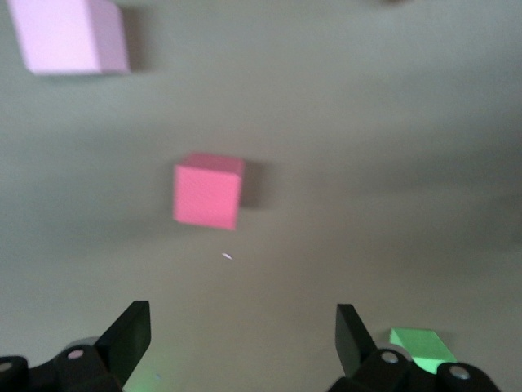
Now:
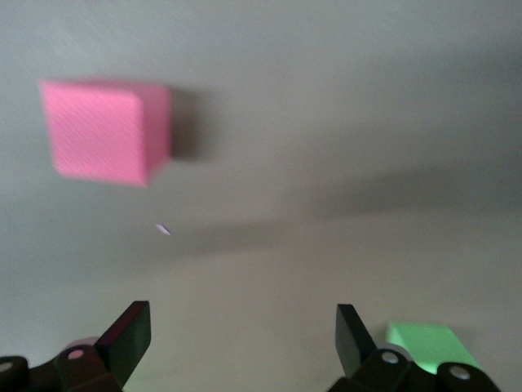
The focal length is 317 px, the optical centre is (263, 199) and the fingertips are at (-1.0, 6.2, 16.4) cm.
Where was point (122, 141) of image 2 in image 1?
[224, 203]
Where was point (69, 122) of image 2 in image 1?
[191, 190]
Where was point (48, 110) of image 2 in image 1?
[178, 182]
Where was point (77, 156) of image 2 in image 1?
[191, 210]
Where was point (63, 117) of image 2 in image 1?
[187, 186]
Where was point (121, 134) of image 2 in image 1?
[224, 199]
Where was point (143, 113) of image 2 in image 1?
[238, 185]
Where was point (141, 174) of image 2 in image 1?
[231, 224]
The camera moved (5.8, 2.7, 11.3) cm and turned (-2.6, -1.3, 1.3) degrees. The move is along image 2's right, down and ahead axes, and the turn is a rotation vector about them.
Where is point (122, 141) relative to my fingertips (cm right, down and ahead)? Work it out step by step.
In image 1: (224, 203)
Lens distortion: small
Corrected for the turn = (224, 203) rotated by (2.6, 1.3, -1.3) degrees = (231, 189)
Disparity in x = 231 − 122 = 109 px
Pixels from centre = 231 − 263 = -32 px
Depth = (focal length × move right − pixels from centre × move ahead) / disparity = (317 × 5.8 − (-32) × 11.3) / 109 = (1838.6 − (-361.6)) / 109 = 2200.2 / 109 = 20.2 cm
Right of the camera = (x − centre x) × depth / focal length = (122 − 263) × 20.2 / 317 = -9.0 cm
Down from the camera = (y − centre y) × depth / focal length = (141 − 199) × 20.2 / 317 = -3.7 cm
Offset = (right, down, depth) − fingertips = (-9.0, -3.7, 20.2) − (-1.0, 6.2, 16.4) = (-8.0, -9.9, 3.8) cm
Between the fingers? no
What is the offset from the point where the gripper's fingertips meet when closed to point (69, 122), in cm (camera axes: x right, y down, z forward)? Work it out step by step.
In image 1: (191, 190)
Lens distortion: small
Corrected for the turn = (191, 190) rotated by (2.6, 1.3, -1.3) degrees = (198, 177)
Disparity in x = 198 − 69 = 129 px
Pixels from centre = 198 − 263 = -65 px
Depth = (focal length × move right − pixels from centre × move ahead) / disparity = (317 × 5.8 − (-65) × 11.3) / 129 = (1838.6 − (-734.5)) / 129 = 2573.1 / 129 = 19.9 cm
Right of the camera = (x − centre x) × depth / focal length = (69 − 263) × 19.9 / 317 = -12.2 cm
Down from the camera = (y − centre y) × depth / focal length = (122 − 199) × 19.9 / 317 = -4.8 cm
Offset = (right, down, depth) − fingertips = (-12.2, -4.8, 19.9) − (-1.0, 6.2, 16.4) = (-11.2, -11.0, 3.5) cm
Between the fingers? no
